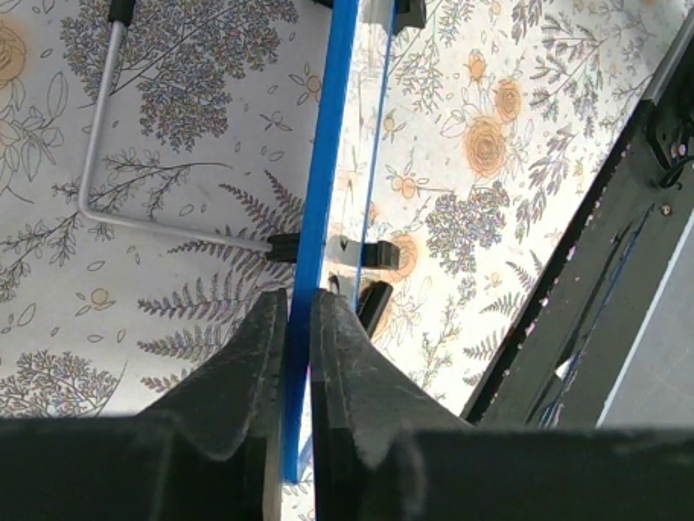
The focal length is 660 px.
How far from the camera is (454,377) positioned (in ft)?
1.464

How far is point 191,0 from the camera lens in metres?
0.315

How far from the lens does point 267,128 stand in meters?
0.346

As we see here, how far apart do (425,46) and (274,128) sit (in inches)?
5.02

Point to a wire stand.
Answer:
[102,98]

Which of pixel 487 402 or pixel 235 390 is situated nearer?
pixel 235 390

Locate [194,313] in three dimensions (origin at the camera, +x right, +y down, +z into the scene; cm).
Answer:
(-7.7, 2.6, 32.7)

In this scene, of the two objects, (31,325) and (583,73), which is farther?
(583,73)

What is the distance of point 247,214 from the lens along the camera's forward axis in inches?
13.47

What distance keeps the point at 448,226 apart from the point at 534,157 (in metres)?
0.103

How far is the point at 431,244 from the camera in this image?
0.426m

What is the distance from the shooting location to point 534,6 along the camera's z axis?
478 millimetres

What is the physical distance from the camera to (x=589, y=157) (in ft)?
1.739

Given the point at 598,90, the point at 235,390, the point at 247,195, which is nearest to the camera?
the point at 235,390

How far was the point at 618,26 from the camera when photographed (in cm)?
54.5

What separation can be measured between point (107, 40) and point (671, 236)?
52.3cm

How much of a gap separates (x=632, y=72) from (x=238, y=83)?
1.258 ft

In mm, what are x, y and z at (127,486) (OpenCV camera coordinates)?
(-11, 11, 32)
